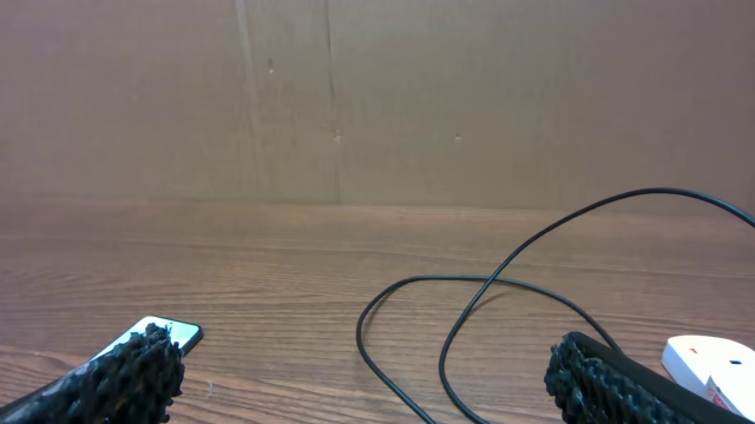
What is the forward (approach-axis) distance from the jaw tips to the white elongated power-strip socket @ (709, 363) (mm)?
143 millimetres

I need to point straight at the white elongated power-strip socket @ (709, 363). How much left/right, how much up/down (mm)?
253 millimetres right, 154 millimetres down

